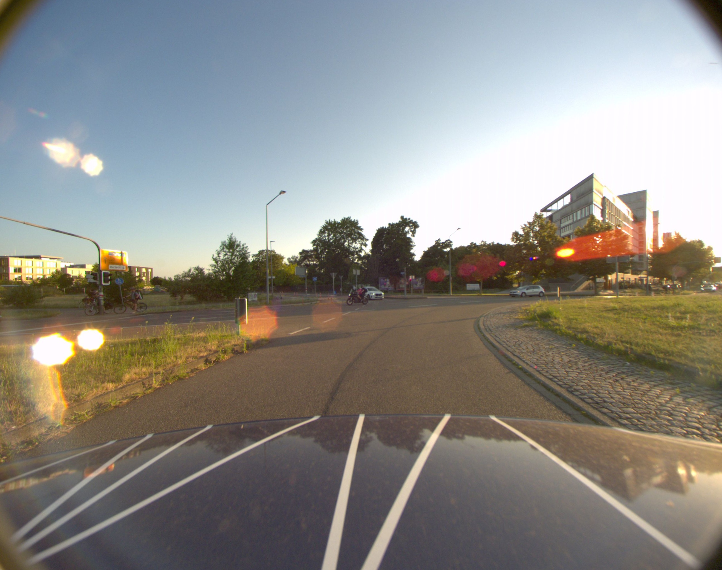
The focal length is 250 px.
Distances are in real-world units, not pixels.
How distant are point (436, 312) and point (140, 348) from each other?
13.0 meters

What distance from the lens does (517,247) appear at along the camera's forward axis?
40.7 m

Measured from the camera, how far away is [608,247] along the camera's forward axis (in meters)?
38.6

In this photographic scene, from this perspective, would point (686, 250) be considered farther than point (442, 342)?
Yes

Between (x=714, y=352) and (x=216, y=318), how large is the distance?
18238mm

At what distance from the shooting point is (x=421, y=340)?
7.42 meters

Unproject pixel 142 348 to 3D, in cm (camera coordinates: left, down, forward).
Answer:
(551, 152, 635)

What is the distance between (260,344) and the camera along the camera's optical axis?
23.8 ft

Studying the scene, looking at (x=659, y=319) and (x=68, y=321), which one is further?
(x=68, y=321)

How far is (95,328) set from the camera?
39.6 feet

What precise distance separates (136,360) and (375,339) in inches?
226

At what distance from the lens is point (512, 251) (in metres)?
43.5

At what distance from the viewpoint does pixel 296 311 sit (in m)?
18.2

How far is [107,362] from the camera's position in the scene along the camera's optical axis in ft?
16.8

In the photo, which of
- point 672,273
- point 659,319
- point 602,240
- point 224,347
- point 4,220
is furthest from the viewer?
point 672,273

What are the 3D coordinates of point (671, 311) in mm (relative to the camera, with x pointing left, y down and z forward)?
(-12491, 950, 10239)

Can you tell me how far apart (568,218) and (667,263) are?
32.1m

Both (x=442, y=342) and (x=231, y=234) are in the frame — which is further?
(x=231, y=234)

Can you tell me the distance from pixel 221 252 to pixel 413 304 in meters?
22.4

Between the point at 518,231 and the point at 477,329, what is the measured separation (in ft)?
136

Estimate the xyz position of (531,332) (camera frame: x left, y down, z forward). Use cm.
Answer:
(-515, 136, 775)

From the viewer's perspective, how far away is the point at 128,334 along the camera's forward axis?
32.8ft

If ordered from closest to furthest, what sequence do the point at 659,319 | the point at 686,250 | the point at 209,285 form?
the point at 659,319, the point at 209,285, the point at 686,250
